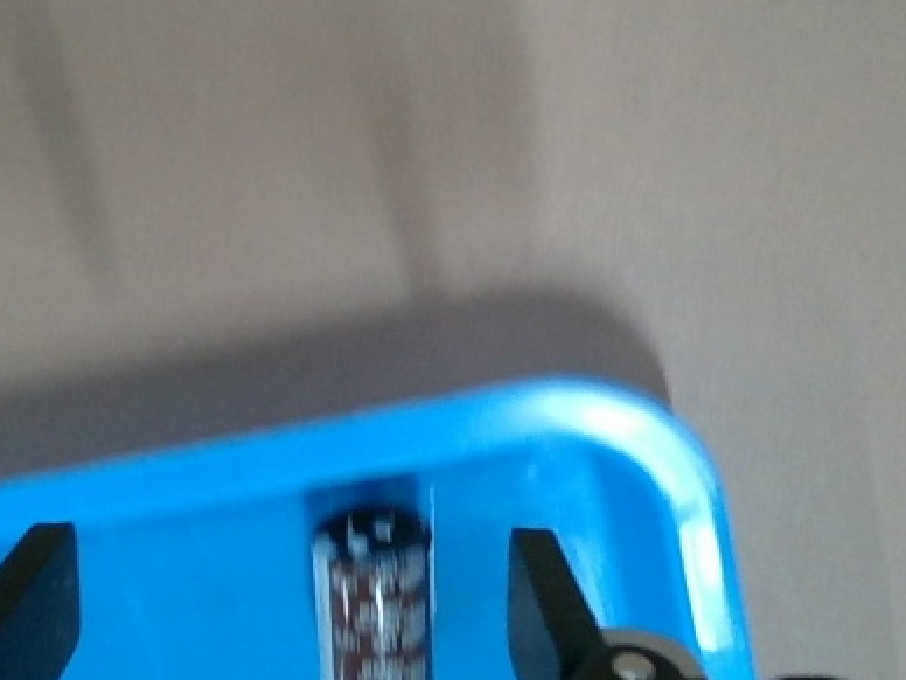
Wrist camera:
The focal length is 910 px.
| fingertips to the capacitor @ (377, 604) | 5.8 centimeters. |
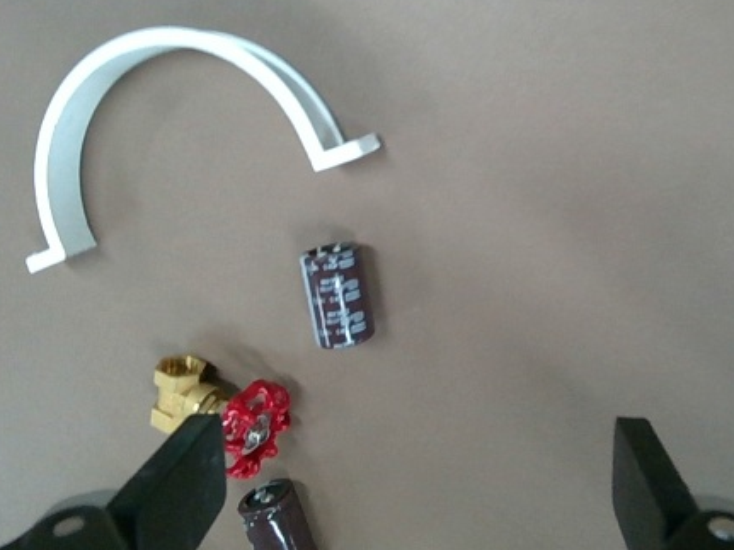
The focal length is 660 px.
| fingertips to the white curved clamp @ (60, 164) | 27.6 centimeters. |
